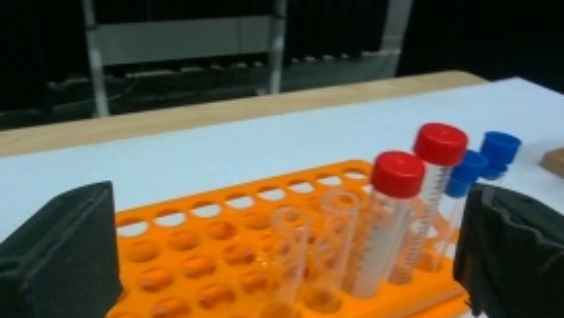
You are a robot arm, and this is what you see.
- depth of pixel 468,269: 9.5 centimeters
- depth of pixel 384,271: 21.4 centimeters
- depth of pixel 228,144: 43.5 centimeters
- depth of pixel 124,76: 216.1 centimeters
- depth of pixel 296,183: 30.4 centimeters
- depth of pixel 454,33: 143.7 centimeters
